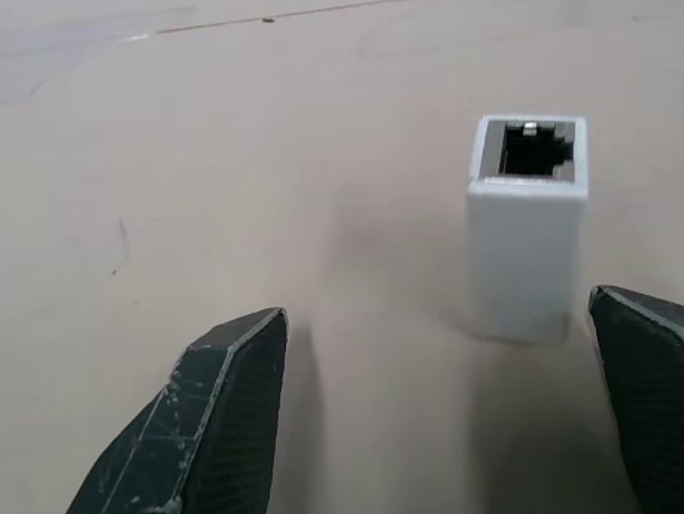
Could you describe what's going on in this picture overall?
A small white block-shaped piece with a dark socket opening on top stands upright on a pale surface. Two dark, scuffed gripper fingers reach in from the bottom of the view, with the white piece standing nearer the right one.
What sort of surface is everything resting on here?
A pale, smooth, slightly marked surface
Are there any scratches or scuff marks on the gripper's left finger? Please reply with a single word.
Yes
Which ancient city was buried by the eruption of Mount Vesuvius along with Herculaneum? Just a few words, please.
Pompeii
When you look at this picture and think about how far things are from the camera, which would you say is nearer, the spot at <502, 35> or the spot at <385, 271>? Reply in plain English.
That's the spot at <385, 271>.
